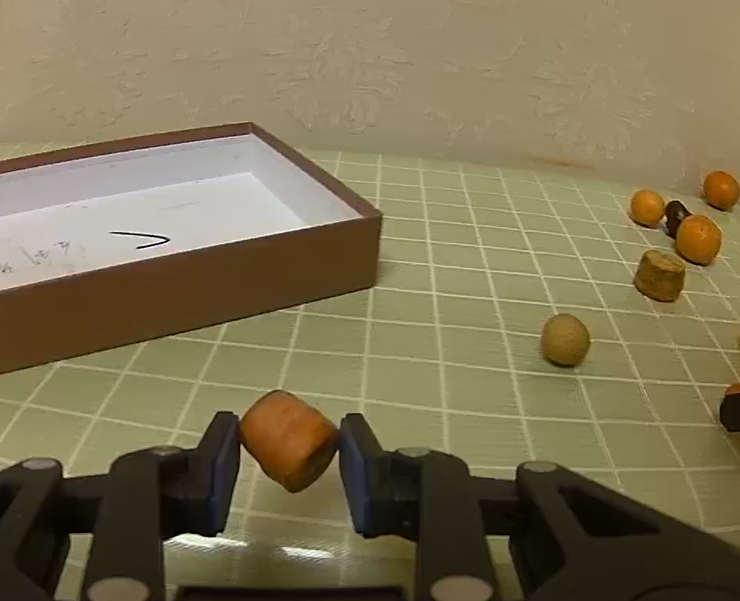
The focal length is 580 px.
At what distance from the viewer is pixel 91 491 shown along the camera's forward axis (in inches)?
3.53

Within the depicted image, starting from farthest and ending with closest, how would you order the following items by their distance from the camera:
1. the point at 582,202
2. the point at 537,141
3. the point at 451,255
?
the point at 537,141, the point at 582,202, the point at 451,255

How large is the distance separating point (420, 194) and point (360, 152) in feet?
0.413

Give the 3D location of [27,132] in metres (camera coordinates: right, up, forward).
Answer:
(-0.385, 0.193, 0.560)

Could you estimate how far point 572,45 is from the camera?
51.3 cm

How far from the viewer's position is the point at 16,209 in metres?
0.395

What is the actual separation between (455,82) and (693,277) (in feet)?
0.951

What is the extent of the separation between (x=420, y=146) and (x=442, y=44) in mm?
107

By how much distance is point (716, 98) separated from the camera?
0.527 metres

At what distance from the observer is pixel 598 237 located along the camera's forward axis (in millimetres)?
443

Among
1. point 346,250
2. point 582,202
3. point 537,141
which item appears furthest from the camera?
point 537,141

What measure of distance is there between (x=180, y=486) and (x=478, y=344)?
22.8 centimetres

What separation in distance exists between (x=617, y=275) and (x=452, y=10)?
0.962 ft

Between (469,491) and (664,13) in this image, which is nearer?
(469,491)

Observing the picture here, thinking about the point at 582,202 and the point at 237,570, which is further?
the point at 582,202

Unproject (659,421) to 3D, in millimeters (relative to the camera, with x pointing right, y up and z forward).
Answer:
(148, -60, 264)

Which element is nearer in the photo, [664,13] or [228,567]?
[228,567]

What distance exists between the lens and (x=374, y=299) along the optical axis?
13.24 inches

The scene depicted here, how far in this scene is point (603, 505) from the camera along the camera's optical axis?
8.7 centimetres

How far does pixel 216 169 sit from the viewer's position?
47.1 centimetres

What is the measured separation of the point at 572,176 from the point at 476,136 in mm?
107

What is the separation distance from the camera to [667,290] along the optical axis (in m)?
0.359

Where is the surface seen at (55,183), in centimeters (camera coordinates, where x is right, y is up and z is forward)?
(-24.5, 9.3, 40.4)
